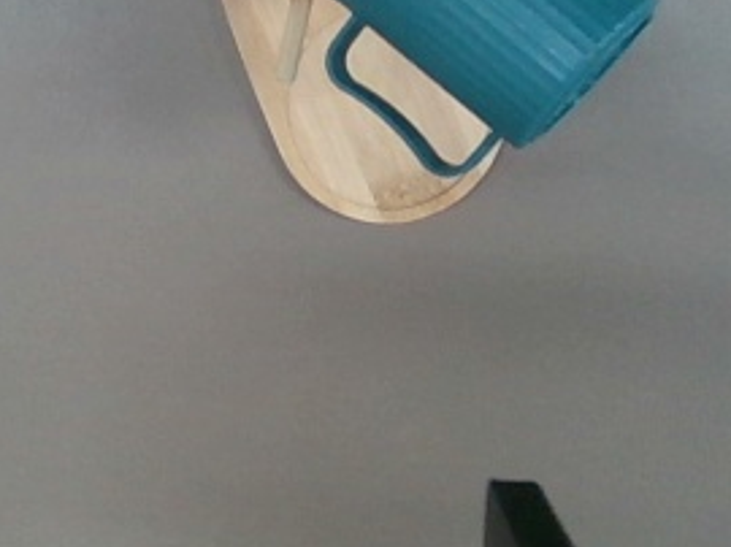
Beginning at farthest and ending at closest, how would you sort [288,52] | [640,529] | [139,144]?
[640,529] > [139,144] > [288,52]

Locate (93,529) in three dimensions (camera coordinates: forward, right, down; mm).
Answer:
(655, -169, 157)

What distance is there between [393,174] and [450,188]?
0.035m

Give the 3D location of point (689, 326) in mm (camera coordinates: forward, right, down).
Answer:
(677, 196, 30)

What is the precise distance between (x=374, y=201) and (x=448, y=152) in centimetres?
5.1

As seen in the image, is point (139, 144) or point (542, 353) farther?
point (542, 353)

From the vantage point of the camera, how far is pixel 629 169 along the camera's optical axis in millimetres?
648

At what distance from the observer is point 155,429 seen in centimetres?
64.5

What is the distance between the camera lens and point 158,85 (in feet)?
1.957

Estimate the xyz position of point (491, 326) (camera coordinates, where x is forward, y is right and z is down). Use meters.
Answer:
(0.659, 0.075, 0.030)

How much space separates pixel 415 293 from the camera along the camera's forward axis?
0.648m

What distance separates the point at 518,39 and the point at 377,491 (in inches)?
15.38

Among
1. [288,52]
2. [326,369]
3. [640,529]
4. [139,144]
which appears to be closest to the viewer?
[288,52]

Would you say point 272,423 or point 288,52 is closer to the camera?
point 288,52

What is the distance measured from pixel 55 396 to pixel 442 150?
10.84 inches

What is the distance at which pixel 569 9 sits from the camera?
0.346 m

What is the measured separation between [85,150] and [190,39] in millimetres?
90

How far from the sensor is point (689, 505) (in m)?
0.705

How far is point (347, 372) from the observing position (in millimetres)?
654

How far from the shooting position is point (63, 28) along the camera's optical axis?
581 mm

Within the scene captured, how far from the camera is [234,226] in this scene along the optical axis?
0.622 meters

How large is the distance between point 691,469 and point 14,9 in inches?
19.72

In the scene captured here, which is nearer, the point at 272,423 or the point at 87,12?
the point at 87,12
